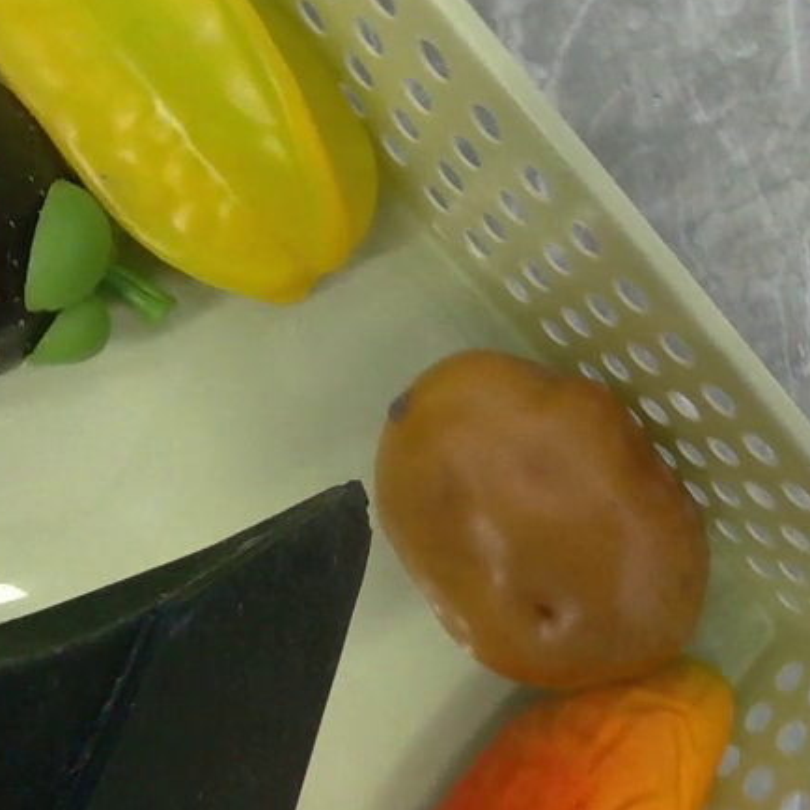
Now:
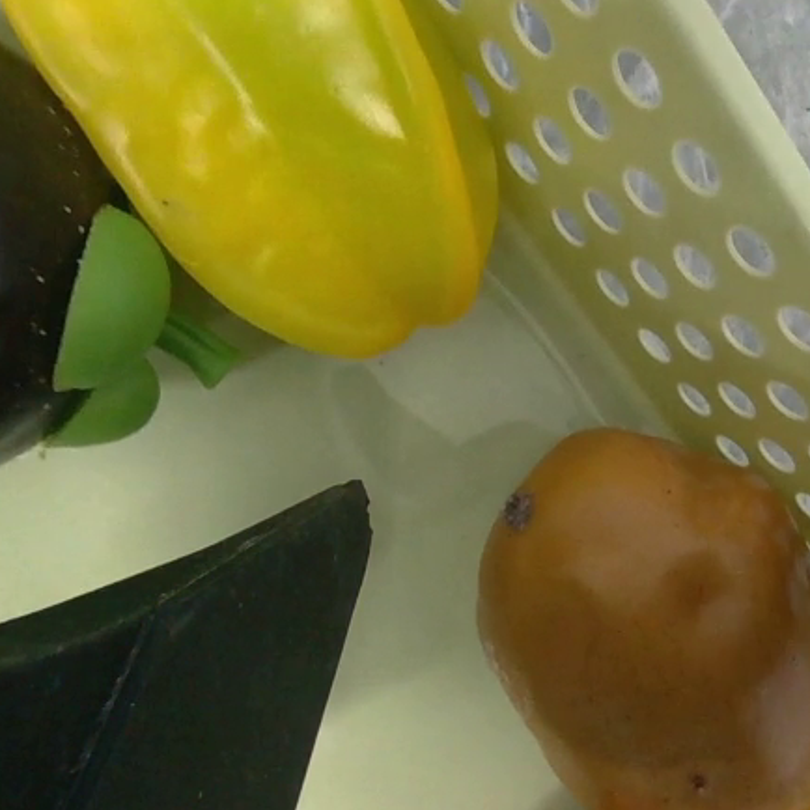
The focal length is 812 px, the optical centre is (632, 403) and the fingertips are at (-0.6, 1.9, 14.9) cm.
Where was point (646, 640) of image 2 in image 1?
[518, 519]
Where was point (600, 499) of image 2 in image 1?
[476, 408]
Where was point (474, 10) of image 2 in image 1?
[334, 30]
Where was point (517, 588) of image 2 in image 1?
[408, 475]
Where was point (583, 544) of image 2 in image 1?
[463, 443]
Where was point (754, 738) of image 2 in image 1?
[605, 585]
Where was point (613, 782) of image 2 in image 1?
[485, 623]
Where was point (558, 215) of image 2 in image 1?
[425, 179]
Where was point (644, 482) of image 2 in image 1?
[513, 396]
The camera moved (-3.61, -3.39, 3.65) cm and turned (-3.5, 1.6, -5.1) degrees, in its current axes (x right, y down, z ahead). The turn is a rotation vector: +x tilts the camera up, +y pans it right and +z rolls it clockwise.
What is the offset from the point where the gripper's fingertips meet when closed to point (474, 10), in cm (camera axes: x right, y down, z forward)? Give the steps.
In image 1: (334, 30)
Lens distortion: small
Corrected for the turn = (334, 30) rotated by (3.5, -1.6, 5.1) degrees = (336, -64)
Disparity in x = 336 - 474 = -138 px
Pixels from centre = 336 - 632 = -296 px
Depth = (focal length * move right - pixels from centre * move ahead) / disparity = (812 * (-3.61) - (-296) * 3.65) / (-138) = (-2931.32 - (-1080.4)) / (-138) = -1850.92 / (-138) = 13.4 cm
Right of the camera = (x - centre x) * depth / focal length = (474 - 632) * 13.4 / 812 = -2.6 cm
Down from the camera = (y - centre y) * depth / focal length = (10 - 403) * 13.4 / 812 = -6.5 cm
Offset = (right, down, depth) - fingertips = (-2.6, -6.5, 13.4) - (-0.6, 1.9, 14.9) = (-2.0, -8.4, -1.5) cm
Would the fingertips close on that exact spot? no
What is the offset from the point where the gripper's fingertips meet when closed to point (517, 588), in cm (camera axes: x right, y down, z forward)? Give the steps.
In image 1: (408, 475)
Lens distortion: small
Corrected for the turn = (408, 475) rotated by (3.5, -1.6, 5.1) degrees = (381, 404)
Disparity in y = 404 - 588 = -184 px
Pixels from centre = 404 - 403 = 1 px
Depth = (focal length * move down - pixels from centre * move ahead) / disparity = (812 * (-3.39) - 1 * 3.65) / (-184) = (-2752.68 - 3.65) / (-184) = -2756.33 / (-184) = 15.0 cm
Right of the camera = (x - centre x) * depth / focal length = (517 - 632) * 15.0 / 812 = -2.1 cm
Down from the camera = (y - centre y) * depth / focal length = (588 - 403) * 15.0 / 812 = 3.4 cm
Offset = (right, down, depth) - fingertips = (-2.1, 3.4, 15.0) - (-0.6, 1.9, 14.9) = (-1.5, 1.5, 0.1) cm
Would the fingertips close on that exact spot? yes
